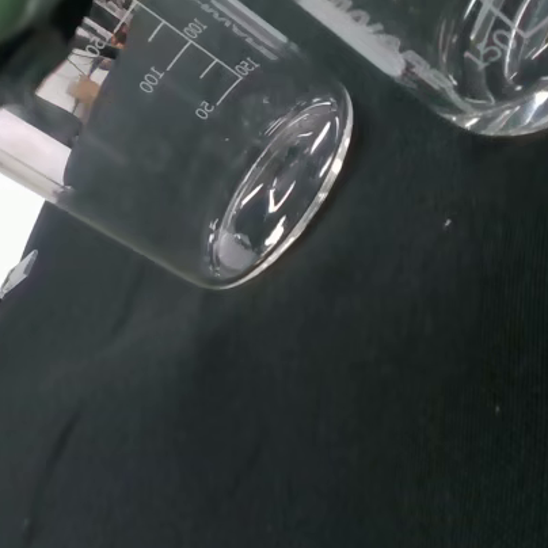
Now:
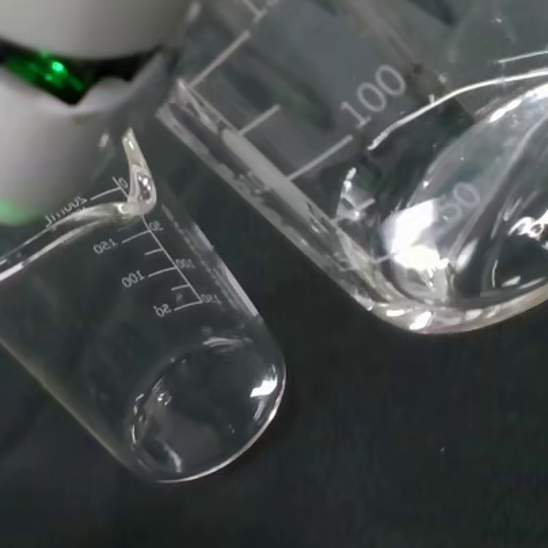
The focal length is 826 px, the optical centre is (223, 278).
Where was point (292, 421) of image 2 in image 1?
[367, 142]
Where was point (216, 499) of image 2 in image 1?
[292, 267]
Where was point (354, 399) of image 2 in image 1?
hidden
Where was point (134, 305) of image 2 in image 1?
[164, 108]
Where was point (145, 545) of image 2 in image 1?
[228, 351]
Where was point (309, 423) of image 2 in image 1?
[383, 134]
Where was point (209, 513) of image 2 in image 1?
[287, 284]
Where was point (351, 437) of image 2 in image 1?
[432, 116]
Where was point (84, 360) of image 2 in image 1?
[105, 167]
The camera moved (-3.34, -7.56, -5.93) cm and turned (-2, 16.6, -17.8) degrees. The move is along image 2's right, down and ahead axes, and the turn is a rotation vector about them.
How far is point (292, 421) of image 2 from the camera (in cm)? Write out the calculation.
Same point in image 1: (367, 142)
Lens distortion: small
With the camera's turn undone = (367, 142) rotated by (2, -16.6, 17.8) degrees = (169, 128)
Shift in y = 128 − 421 = -293 px
Pixels from centre = 128 − 278 = -150 px
Depth = (focal length × move down − pixels from centre × move ahead) ÷ shift = (826 × (-7.56) − (-150) × (-5.93)) ÷ (-293) = (-6244.56 − 889.5) ÷ (-293) = -7134.06 ÷ (-293) = 24.3 cm
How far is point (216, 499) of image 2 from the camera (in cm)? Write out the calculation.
Same point in image 1: (292, 267)
Lens distortion: small
With the camera's turn undone = (292, 267) rotated by (2, -16.6, 17.8) degrees = (59, 222)
Shift in y = 222 − 499 = -277 px
Pixels from centre = 222 − 278 = -56 px
Depth = (focal length × move down − pixels from centre × move ahead) ÷ shift = (826 × (-7.56) − (-56) × (-5.93)) ÷ (-277) = (-6244.56 − 332.08) ÷ (-277) = -6576.64 ÷ (-277) = 23.7 cm
